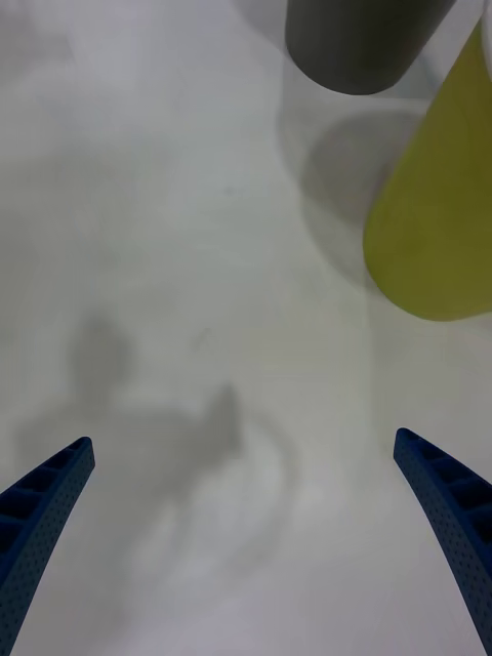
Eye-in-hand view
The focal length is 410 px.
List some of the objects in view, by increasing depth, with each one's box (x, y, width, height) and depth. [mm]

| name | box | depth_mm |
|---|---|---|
| yellow cup | [364, 24, 128, 296] | 295 |
| dark gray cup | [286, 0, 168, 94] | 402 |

